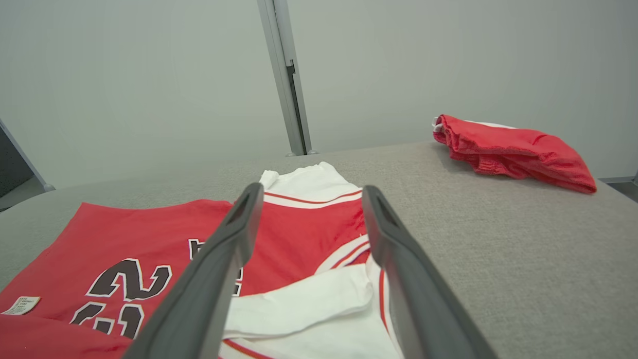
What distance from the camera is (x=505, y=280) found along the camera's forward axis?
198mm

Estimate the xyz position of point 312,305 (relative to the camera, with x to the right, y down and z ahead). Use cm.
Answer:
(-0.5, 9.2, 18.5)

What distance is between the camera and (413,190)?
1.018ft

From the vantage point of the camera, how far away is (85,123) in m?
0.779

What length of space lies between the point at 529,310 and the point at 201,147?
82.7 centimetres

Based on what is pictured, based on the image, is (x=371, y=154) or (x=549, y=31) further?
(x=549, y=31)

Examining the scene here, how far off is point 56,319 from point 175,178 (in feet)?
0.922

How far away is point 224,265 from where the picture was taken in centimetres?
7.0

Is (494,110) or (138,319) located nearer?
(138,319)

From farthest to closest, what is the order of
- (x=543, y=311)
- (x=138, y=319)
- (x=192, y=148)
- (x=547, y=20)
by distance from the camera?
(x=192, y=148)
(x=547, y=20)
(x=138, y=319)
(x=543, y=311)

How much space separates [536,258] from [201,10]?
78.1cm

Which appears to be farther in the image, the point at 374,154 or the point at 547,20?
the point at 547,20

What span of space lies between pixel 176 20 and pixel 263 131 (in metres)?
0.348

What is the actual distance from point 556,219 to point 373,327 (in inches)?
8.58

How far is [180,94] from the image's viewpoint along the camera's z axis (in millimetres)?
708

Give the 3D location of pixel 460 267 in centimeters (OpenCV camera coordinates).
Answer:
(11.8, 7.4, 21.1)

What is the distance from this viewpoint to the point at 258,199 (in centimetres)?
9.5

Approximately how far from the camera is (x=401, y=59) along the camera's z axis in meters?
0.627

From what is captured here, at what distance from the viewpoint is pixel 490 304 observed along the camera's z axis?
0.604 ft

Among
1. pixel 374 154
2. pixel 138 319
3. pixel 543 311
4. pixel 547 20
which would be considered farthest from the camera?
pixel 547 20

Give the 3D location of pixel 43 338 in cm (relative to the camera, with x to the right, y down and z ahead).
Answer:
(-22.9, 13.3, 19.2)

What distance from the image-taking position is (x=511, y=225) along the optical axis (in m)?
0.244

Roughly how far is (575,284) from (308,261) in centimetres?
21.0
